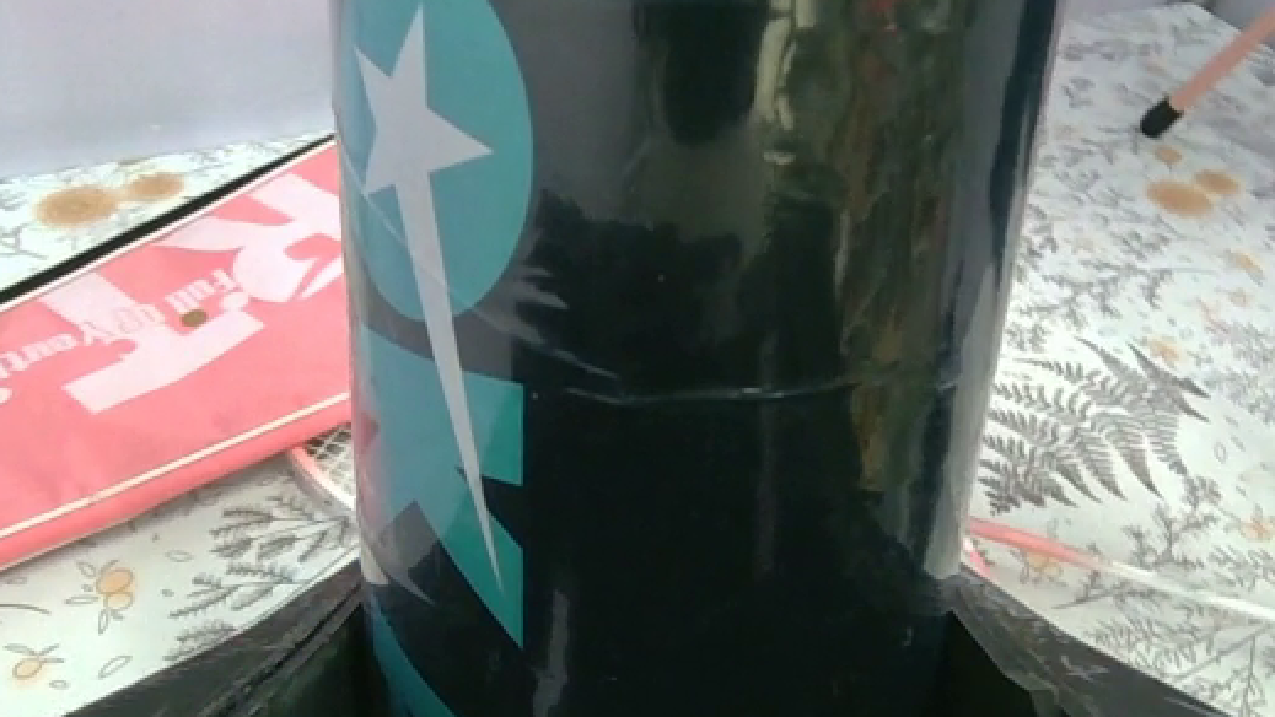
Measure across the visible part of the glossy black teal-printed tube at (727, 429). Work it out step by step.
Physical span ≈ 5.7 cm
Opposite edges: (357, 429), (976, 429)
Apparent span = 976 - 357 = 619 px
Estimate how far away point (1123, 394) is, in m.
0.527
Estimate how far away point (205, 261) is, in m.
0.505
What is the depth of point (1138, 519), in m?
0.469
